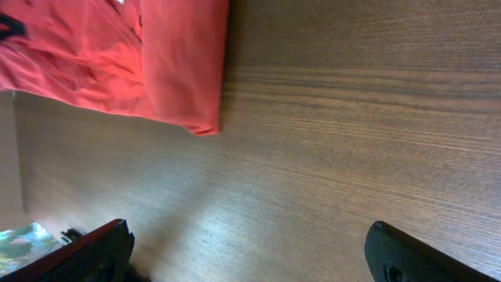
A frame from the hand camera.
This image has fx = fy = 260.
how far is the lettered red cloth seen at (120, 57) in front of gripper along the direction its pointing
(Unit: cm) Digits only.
30.4

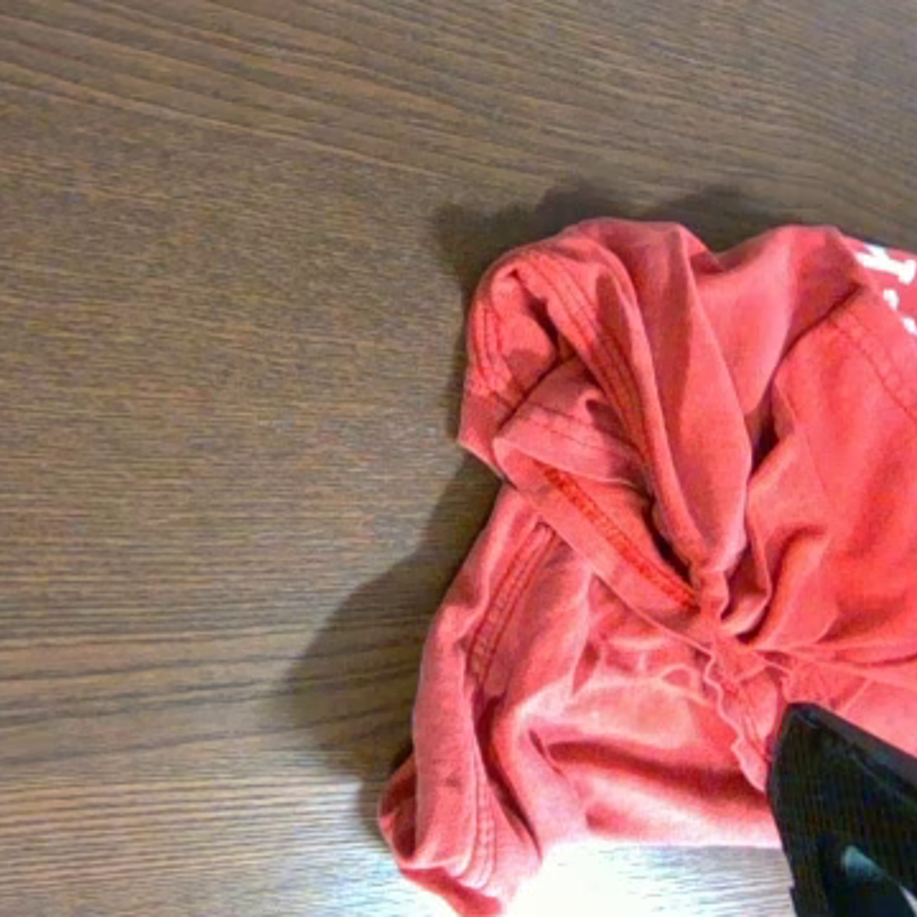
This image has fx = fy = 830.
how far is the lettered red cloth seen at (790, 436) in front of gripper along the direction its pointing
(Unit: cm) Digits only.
16.0

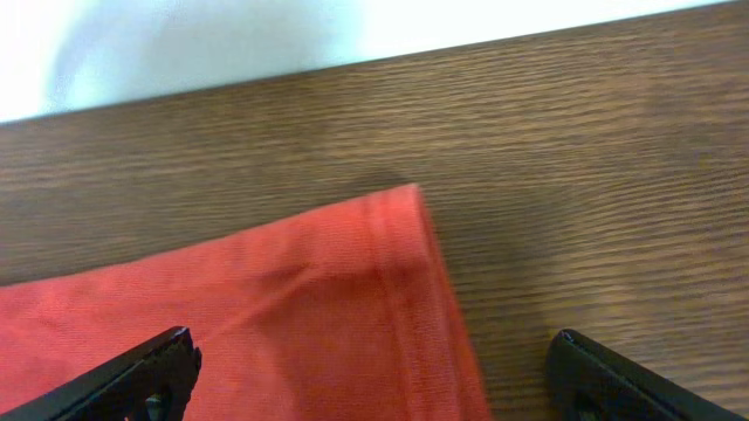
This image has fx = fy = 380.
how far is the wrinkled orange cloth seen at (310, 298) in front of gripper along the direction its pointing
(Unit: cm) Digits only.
2.0

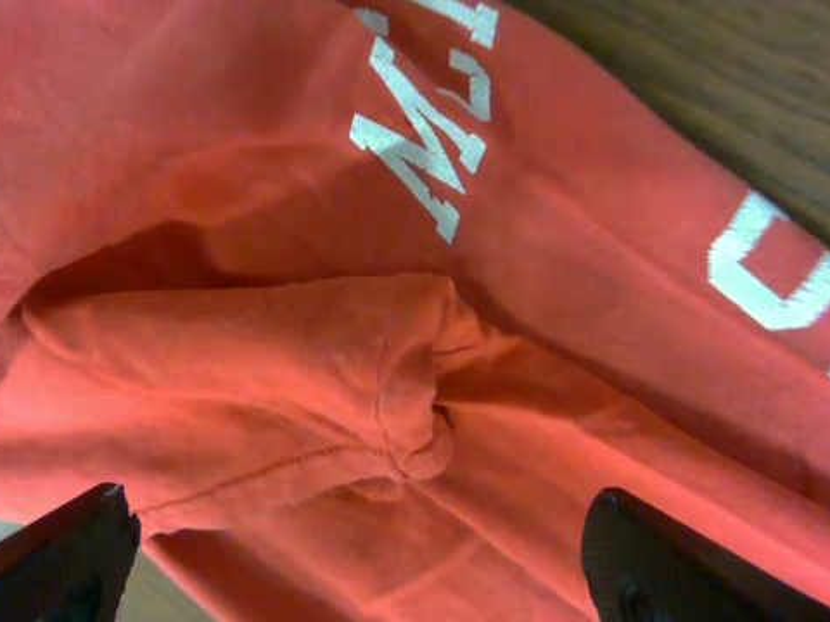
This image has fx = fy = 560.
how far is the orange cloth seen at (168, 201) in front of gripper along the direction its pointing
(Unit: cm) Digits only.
8.1

